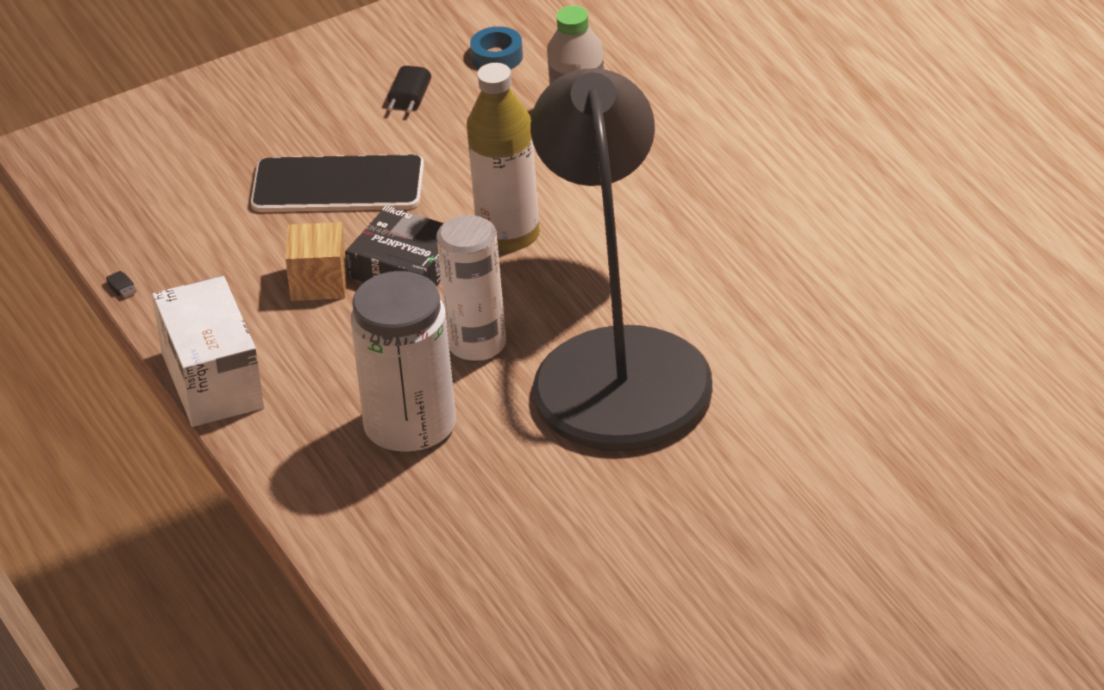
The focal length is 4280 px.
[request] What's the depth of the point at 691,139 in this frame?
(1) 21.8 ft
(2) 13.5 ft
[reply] (2) 13.5 ft
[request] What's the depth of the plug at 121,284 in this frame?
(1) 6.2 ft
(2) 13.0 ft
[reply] (2) 13.0 ft
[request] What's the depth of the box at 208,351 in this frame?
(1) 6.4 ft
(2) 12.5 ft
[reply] (2) 12.5 ft
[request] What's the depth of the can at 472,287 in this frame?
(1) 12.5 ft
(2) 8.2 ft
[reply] (1) 12.5 ft
